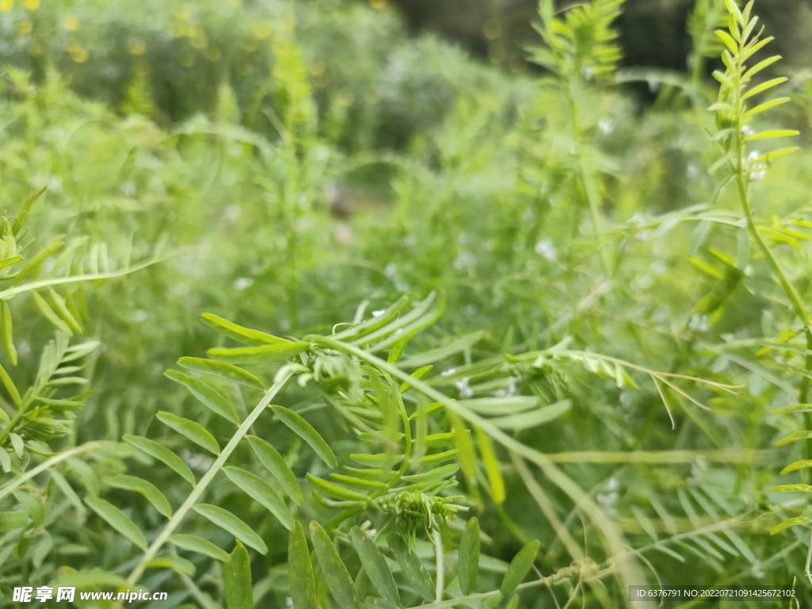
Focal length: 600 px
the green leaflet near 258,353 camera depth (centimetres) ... 8.4
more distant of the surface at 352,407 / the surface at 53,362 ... surface at 53,362
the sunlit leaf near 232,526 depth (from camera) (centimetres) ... 9.0
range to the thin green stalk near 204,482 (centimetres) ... 8.1
